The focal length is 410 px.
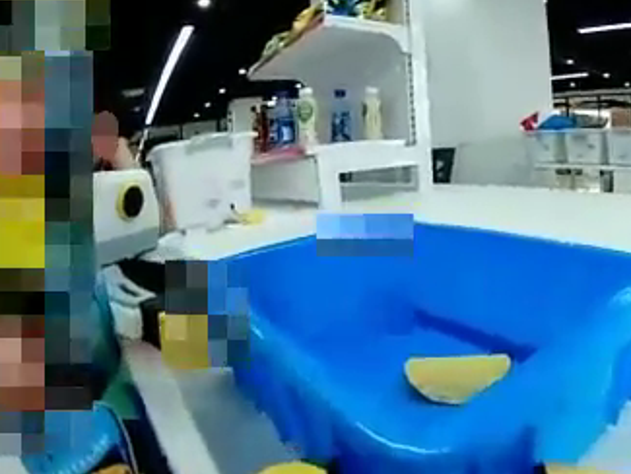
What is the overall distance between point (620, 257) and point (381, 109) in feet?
3.89

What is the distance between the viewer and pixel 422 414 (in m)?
0.18

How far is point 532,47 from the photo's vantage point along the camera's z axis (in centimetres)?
279.3

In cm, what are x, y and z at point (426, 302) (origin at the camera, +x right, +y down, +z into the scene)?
(8.0, 4.8, 28.9)

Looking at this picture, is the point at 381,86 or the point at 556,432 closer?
the point at 556,432

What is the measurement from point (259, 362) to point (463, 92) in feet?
9.42

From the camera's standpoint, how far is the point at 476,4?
2.46 metres

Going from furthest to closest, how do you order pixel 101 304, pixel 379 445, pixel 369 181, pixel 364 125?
pixel 369 181, pixel 364 125, pixel 101 304, pixel 379 445

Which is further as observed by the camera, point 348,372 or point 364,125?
point 364,125

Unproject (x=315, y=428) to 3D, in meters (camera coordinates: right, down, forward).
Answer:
(-0.003, 0.057, 0.114)

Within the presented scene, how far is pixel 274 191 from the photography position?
1.36 metres

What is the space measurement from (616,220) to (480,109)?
7.459 ft

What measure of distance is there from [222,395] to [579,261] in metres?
0.23

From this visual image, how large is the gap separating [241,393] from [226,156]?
942 millimetres

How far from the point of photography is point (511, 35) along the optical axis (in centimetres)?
264.9

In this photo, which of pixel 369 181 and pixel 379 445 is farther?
pixel 369 181

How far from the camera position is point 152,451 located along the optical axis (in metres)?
0.13

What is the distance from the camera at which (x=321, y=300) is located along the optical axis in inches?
11.24

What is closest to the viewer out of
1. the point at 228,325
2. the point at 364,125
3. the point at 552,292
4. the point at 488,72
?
the point at 228,325

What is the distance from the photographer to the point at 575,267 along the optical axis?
17.9 cm

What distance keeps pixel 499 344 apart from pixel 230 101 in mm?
7044

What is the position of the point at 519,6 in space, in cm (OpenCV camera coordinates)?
(149.0, -194.4, 266.6)

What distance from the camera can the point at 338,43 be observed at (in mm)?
1174
